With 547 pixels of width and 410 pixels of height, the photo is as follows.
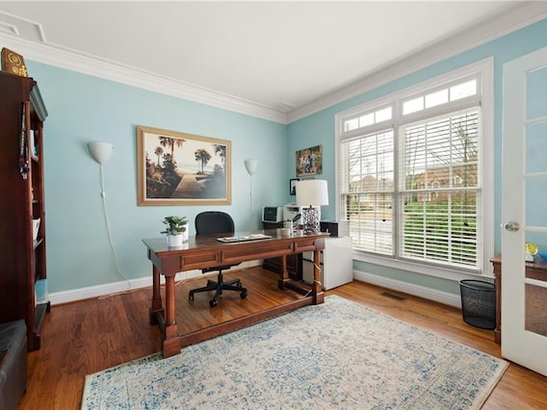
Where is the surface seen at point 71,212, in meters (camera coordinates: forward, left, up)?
(2.86, 2.25, -0.08)

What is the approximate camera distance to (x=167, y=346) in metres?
1.82

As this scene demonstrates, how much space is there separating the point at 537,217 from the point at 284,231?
201cm

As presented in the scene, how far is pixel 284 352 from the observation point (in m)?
1.85

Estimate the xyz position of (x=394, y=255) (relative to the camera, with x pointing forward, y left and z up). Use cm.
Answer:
(311, -150, -63)

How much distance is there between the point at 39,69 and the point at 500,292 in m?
4.82

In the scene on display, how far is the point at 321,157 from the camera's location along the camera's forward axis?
4.09 metres

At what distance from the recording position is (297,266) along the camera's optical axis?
11.7 ft

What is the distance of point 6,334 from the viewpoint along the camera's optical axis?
1398 millimetres

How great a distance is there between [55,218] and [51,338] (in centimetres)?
129

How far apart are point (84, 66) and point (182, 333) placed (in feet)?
10.1

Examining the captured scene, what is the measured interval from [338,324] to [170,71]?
346cm

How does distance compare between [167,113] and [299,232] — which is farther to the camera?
[167,113]

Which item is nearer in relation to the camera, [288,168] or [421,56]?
[421,56]

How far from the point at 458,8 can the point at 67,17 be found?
11.1 feet

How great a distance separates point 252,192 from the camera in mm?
4346

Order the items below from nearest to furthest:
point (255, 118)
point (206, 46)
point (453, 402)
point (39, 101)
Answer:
1. point (453, 402)
2. point (39, 101)
3. point (206, 46)
4. point (255, 118)

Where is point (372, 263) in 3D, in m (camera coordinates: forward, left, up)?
(3.36, -1.32, -0.78)

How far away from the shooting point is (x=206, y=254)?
1966 mm

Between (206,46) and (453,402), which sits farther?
(206,46)

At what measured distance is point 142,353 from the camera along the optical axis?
1.88 metres

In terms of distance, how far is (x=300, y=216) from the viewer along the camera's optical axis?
310cm

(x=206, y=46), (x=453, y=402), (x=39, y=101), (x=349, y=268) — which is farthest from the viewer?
(x=349, y=268)
